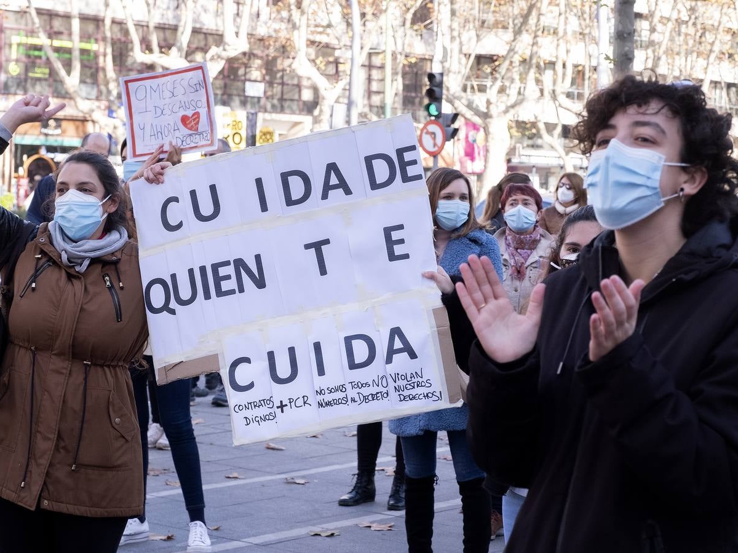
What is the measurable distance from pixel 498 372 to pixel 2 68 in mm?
45743

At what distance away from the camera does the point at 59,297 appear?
4044 mm

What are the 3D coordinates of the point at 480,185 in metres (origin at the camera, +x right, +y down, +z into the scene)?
(3.77, -3.08, 39.40)

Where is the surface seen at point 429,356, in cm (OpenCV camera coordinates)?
(21, 28, 401)

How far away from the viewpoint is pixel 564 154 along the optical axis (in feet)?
145

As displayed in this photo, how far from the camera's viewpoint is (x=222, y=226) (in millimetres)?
4259

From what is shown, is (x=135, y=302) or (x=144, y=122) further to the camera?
(x=144, y=122)

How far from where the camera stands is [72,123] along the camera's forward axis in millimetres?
47147

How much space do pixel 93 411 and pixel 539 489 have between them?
1.99 metres

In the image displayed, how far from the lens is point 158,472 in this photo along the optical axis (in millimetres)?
7960

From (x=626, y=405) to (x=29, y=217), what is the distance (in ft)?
17.6

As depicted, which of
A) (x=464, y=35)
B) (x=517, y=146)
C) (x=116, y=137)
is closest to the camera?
(x=116, y=137)

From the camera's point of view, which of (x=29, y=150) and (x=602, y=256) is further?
(x=29, y=150)

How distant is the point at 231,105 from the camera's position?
5065cm

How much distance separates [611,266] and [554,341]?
0.68ft

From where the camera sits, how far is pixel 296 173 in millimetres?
4190

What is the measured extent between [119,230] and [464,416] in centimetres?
195

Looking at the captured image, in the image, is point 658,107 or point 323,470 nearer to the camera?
point 658,107

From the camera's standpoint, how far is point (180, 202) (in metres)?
4.32

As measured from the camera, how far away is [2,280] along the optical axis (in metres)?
4.15

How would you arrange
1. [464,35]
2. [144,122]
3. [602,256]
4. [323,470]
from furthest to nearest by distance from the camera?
[464,35], [323,470], [144,122], [602,256]

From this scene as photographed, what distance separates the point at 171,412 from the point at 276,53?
147ft

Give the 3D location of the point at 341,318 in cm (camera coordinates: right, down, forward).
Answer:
(-10, 15, 406)
